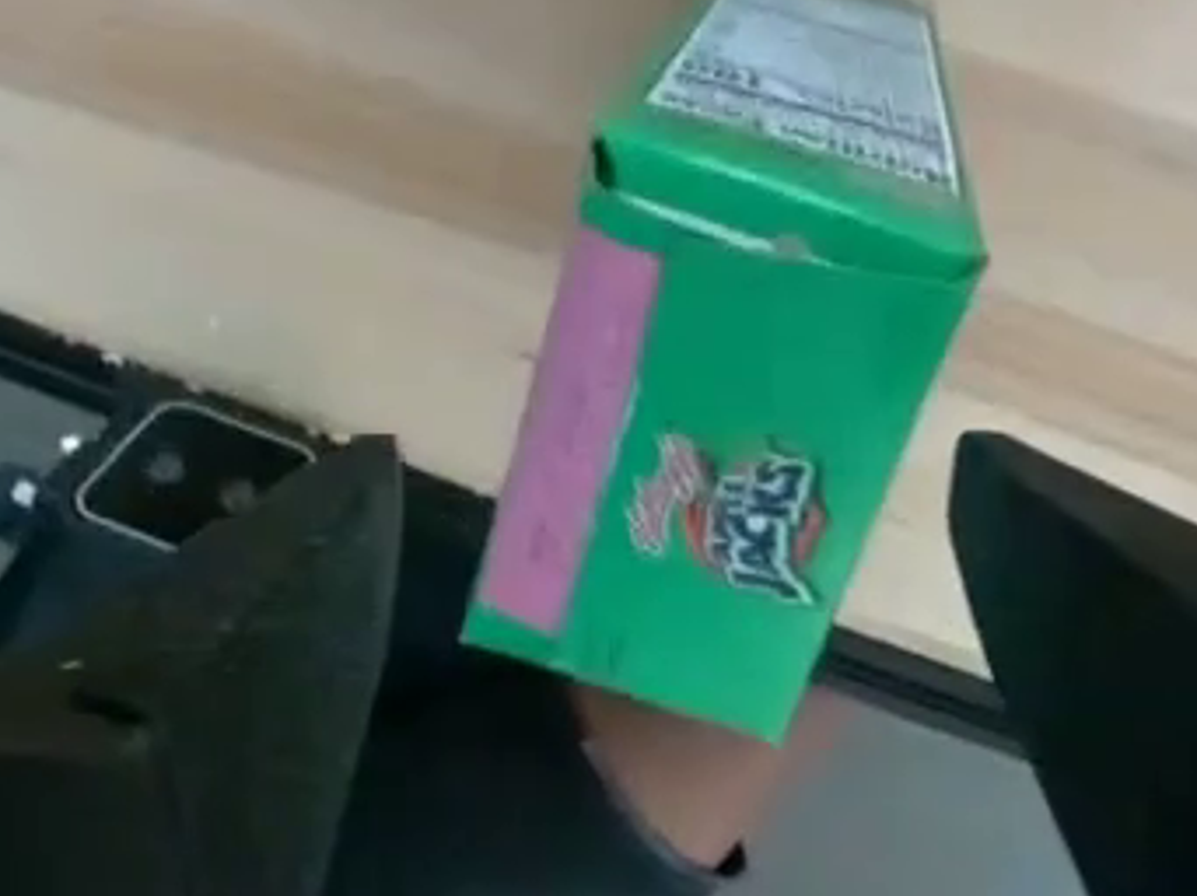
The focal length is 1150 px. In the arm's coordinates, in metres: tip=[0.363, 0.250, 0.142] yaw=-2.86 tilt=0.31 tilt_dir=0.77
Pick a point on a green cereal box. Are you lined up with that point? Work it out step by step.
Green cereal box: at (761, 379)
Where the gripper would land: (739, 386)
Error right in the picture ≈ 0.002 m
Error up in the picture ≈ 0.000 m
Picture right, in the arm's axes = (cos(yaw), sin(yaw)) = (cos(-2.86), sin(-2.86)) = (-0.961, -0.278)
Picture up, in the arm's axes = (-sin(yaw), cos(yaw)) = (0.278, -0.961)
Move = error right · picture right + error up · picture up = 0.002 · (-0.961, -0.278) + 0.000 · (0.278, -0.961) = (-0.002, -0.001) m
Goal = tip + move = (0.363, 0.250) + (-0.002, -0.001) = (0.361, 0.249) m
Length of the move = √((-0.002)² + (-0.001)²) = 0.002 m
Lined up (within 0.02 m)? 0.002 < 0.02, so yes
